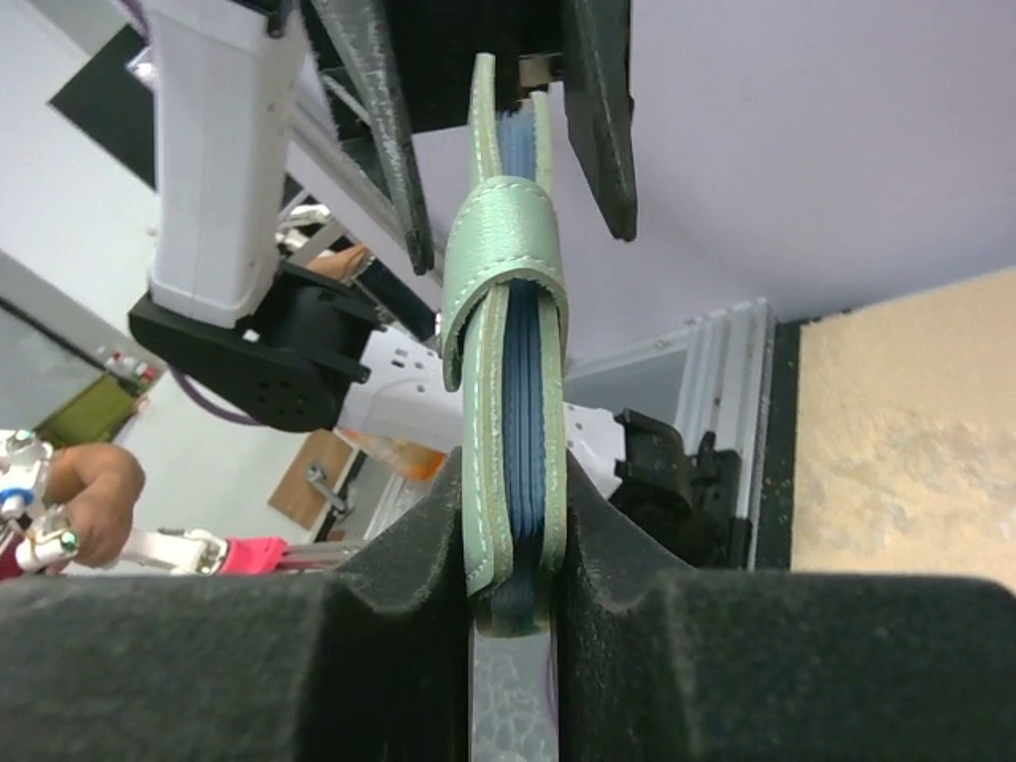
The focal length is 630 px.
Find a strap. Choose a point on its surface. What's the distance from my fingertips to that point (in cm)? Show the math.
Where the fingertips would meet: at (513, 455), depth ≈ 15.0 cm
Strap: at (505, 302), depth ≈ 9.8 cm
Forward = object depth - fingertip depth = 9.8 - 15.0 = -5.2 cm
Right of the fingertips ≈ -0.1 cm
Down from the fingertips ≈ -2.9 cm
Straight-line distance = √(forward² + right² + down²) = √((-5.2)² + (-0.1)² + (-2.9)²) = 6.0 cm
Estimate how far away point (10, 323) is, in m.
2.122
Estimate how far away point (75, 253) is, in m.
2.273
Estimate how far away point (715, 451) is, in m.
0.587
